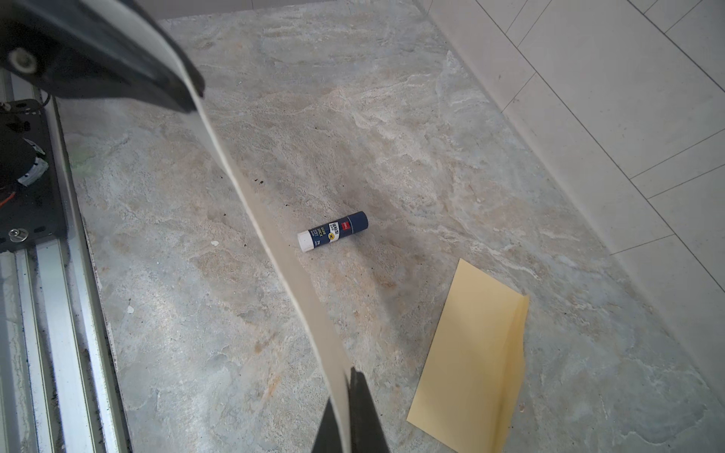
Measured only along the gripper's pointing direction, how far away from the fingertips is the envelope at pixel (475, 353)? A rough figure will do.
Around 180 millimetres to go.
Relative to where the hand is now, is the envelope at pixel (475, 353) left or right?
The envelope at pixel (475, 353)? right.
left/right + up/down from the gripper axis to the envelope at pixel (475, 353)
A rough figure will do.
Go 172 millimetres to the right and 189 millimetres down.
